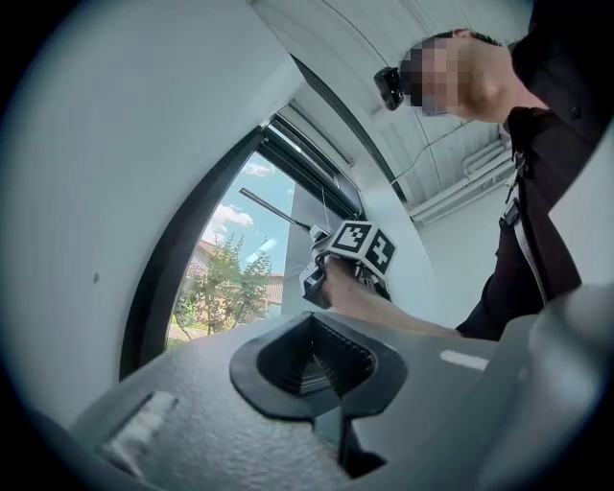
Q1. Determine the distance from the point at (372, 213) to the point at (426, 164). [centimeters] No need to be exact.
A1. ~156 centimeters

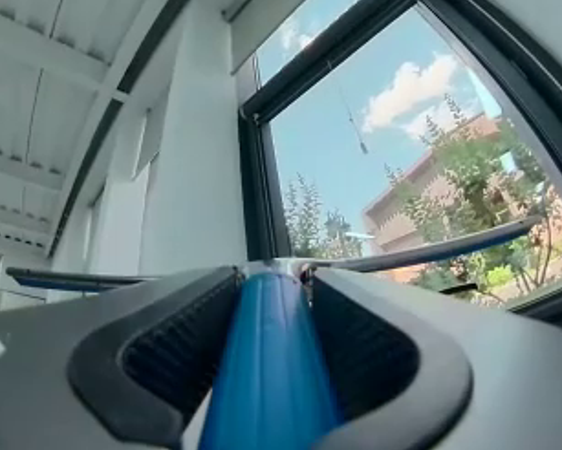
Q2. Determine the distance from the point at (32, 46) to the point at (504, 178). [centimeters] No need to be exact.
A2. ~246 centimeters

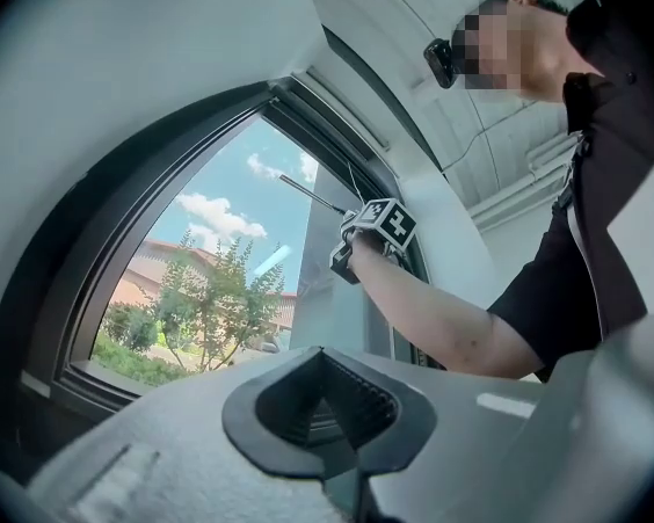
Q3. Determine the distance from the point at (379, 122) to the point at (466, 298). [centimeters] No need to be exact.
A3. ~123 centimeters

